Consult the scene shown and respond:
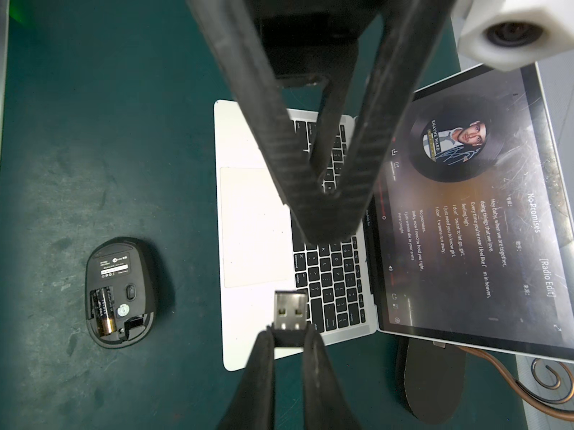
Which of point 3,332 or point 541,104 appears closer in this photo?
point 3,332

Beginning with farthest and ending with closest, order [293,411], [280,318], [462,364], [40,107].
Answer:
[462,364], [40,107], [280,318], [293,411]

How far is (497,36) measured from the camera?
0.076 metres

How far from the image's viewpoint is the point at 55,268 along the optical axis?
238 millimetres

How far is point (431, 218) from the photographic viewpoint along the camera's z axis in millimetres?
312

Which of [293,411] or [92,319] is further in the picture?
[92,319]

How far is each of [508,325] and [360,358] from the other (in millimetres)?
177

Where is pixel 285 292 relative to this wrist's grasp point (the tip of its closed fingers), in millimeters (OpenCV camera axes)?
(1, -19, 5)

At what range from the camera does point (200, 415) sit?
26.7cm

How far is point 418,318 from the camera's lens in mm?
302

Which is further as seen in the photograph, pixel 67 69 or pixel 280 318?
pixel 67 69

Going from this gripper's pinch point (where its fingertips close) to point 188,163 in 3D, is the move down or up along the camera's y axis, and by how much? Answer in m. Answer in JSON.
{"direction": "up", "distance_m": 0.110}

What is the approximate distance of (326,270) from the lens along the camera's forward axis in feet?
1.126

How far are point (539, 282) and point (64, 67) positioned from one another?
0.548 m

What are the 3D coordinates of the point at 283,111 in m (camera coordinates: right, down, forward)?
(-0.001, -0.027, 0.068)

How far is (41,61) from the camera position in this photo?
0.843ft

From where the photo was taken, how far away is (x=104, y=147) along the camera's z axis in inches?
10.55

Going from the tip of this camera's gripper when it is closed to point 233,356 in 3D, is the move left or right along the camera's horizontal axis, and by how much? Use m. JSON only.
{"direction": "left", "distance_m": 0.061}

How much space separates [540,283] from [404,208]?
146mm

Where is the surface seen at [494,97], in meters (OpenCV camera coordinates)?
(0.242, -0.128, 0.285)

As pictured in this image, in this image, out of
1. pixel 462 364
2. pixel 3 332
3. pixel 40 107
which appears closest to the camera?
pixel 3 332

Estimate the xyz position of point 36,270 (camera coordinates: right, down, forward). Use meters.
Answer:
(-0.247, 0.051, 0.232)

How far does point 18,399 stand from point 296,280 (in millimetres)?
288

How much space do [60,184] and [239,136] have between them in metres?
0.204

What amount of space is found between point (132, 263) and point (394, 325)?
0.315m

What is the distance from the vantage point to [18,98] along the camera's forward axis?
24.5 cm

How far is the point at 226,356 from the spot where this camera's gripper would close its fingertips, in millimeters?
224
